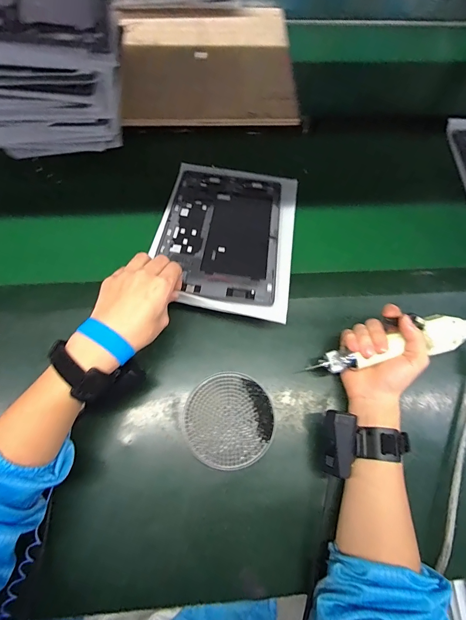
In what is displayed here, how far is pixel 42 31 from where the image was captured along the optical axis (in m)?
0.411

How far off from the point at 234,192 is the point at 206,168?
0.068m

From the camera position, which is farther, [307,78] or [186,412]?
[307,78]

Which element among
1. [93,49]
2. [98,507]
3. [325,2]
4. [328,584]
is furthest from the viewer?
[325,2]

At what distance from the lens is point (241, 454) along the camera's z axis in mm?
411

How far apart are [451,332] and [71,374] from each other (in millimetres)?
433

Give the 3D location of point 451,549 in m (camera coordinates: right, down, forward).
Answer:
(0.246, 0.269, 0.375)

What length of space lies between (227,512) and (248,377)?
159 mm

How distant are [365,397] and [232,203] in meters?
0.346

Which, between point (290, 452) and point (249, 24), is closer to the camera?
point (290, 452)

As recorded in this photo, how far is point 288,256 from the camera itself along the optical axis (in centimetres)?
47.7

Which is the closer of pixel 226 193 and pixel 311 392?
pixel 311 392

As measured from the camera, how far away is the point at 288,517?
39.7 centimetres

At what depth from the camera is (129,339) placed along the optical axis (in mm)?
338

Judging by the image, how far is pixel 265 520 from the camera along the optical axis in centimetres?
39.4

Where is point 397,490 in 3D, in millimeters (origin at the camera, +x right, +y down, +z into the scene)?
(181, 199, 367)

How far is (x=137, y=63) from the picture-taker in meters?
0.630

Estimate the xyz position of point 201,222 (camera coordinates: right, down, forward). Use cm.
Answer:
(-4.8, -13.3, 50.8)

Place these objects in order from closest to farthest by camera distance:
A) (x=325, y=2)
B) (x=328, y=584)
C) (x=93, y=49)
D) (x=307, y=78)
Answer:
1. (x=328, y=584)
2. (x=93, y=49)
3. (x=307, y=78)
4. (x=325, y=2)

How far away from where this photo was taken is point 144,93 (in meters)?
0.656

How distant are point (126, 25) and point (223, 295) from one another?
1.882ft

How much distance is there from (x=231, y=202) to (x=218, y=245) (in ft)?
0.317

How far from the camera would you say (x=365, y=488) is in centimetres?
37.2
